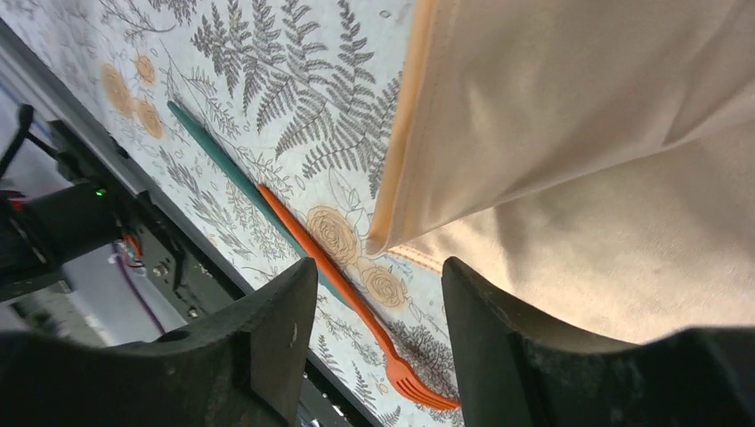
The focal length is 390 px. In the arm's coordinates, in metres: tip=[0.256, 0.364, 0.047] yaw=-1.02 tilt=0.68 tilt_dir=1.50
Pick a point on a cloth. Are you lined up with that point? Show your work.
Cloth: at (570, 151)
Where the gripper would land if lowered straight down: (418, 230)
Offset right in the picture ≈ 0.053 m
Offset up in the picture ≈ 0.044 m
Picture right, in the arm's axes = (cos(yaw), sin(yaw)) = (cos(-1.02), sin(-1.02)) = (0.523, -0.852)
Picture up, in the arm's axes = (-sin(yaw), cos(yaw)) = (0.852, 0.523)
Move = offset right · picture right + offset up · picture up = 0.053 · (0.523, -0.852) + 0.044 · (0.852, 0.523) = (0.065, -0.022) m
Goal = tip + move = (0.256, 0.364) + (0.065, -0.022) = (0.321, 0.342) m
Distance to move = √(0.065² + (-0.022)²) = 0.069 m
Lined up (within 0.02 m)? 0.069 ≥ 0.02, so no
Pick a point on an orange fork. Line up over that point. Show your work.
Orange fork: at (404, 380)
Where the gripper would land if lowered straight down: (418, 230)
Offset right in the picture ≈ -0.003 m
Offset up in the picture ≈ -0.099 m
Picture right, in the arm's axes = (cos(yaw), sin(yaw)) = (cos(-1.02), sin(-1.02)) = (0.523, -0.852)
Picture up, in the arm's axes = (-sin(yaw), cos(yaw)) = (0.852, 0.523)
Move = offset right · picture right + offset up · picture up = -0.003 · (0.523, -0.852) + (-0.099) · (0.852, 0.523) = (-0.086, -0.049) m
Goal = tip + move = (0.256, 0.364) + (-0.086, -0.049) = (0.170, 0.315) m
Distance to move = √((-0.086)² + (-0.049)²) = 0.099 m
Already lined up (within 0.02 m)? 0.099 ≥ 0.02, so no
